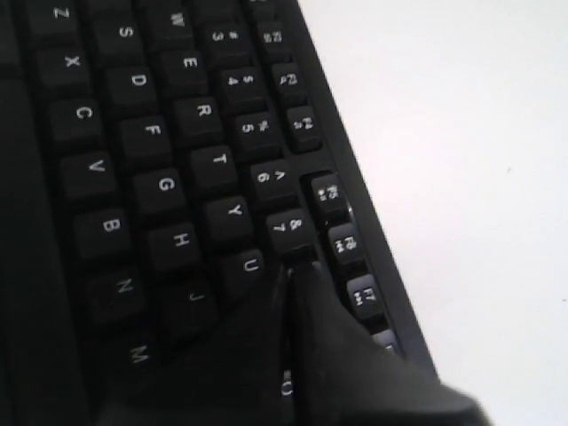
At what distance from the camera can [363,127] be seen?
20.4cm

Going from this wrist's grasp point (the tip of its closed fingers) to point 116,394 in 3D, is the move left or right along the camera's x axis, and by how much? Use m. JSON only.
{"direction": "left", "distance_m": 0.047}

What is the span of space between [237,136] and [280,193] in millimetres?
26

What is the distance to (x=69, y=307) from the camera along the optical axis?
124 mm

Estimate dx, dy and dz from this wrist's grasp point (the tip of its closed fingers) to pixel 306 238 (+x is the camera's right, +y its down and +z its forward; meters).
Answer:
(0.007, -0.019, 0.031)

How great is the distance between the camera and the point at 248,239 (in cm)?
14.6

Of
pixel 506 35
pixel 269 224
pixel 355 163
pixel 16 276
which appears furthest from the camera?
pixel 506 35

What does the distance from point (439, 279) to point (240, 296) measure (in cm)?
9.8

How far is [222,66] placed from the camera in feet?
0.54

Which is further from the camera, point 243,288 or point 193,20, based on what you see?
point 193,20

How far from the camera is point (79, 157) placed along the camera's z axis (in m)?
0.14

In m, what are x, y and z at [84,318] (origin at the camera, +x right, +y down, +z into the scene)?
(-0.056, 0.035, 0.125)

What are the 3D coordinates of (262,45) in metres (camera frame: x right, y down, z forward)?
(-0.008, -0.059, 0.172)

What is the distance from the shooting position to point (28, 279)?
0.12m

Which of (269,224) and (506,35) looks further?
(506,35)

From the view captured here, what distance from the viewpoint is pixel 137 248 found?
0.14 meters

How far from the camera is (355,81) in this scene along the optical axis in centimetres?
21.1

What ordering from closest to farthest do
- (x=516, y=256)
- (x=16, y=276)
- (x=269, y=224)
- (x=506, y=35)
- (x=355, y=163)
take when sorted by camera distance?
(x=16, y=276) → (x=269, y=224) → (x=355, y=163) → (x=516, y=256) → (x=506, y=35)

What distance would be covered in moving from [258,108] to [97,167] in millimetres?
61

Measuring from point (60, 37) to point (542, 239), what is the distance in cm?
23.0

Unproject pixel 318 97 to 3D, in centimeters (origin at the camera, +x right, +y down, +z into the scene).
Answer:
(1.4, -3.9, 17.5)

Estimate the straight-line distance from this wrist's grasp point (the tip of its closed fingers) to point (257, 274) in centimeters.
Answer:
2.5

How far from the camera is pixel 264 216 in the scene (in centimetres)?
15.0

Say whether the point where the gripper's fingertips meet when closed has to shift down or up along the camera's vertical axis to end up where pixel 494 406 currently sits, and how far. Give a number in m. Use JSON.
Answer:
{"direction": "down", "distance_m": 0.053}

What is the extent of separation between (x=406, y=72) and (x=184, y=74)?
4.80 inches

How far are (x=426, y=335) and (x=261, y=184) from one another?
0.312ft

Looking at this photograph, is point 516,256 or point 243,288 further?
point 516,256
